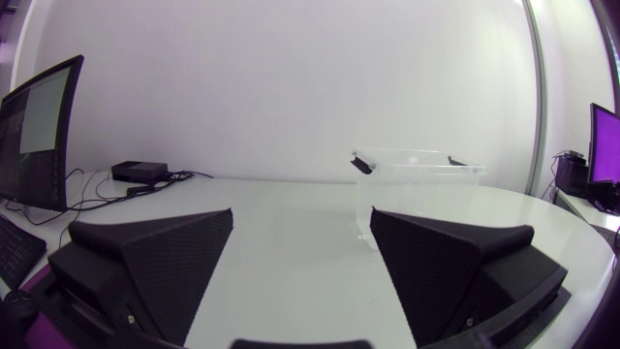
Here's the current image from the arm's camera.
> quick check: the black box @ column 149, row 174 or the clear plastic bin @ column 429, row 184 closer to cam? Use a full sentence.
For the black box @ column 149, row 174 versus the clear plastic bin @ column 429, row 184, closer to the camera is the clear plastic bin.
